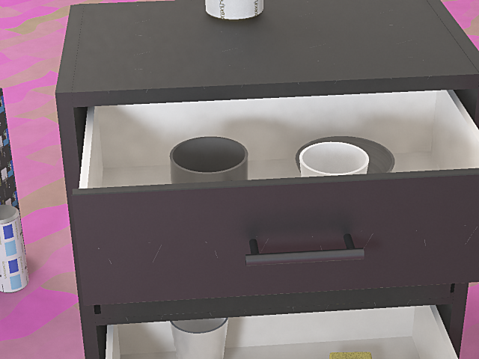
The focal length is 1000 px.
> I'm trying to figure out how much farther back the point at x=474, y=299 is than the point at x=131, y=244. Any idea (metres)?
About 0.56 m.
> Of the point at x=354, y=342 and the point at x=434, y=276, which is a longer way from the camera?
The point at x=354, y=342.
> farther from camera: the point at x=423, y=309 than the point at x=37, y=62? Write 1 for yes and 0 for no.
0
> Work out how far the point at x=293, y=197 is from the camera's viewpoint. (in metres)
About 0.95 m.
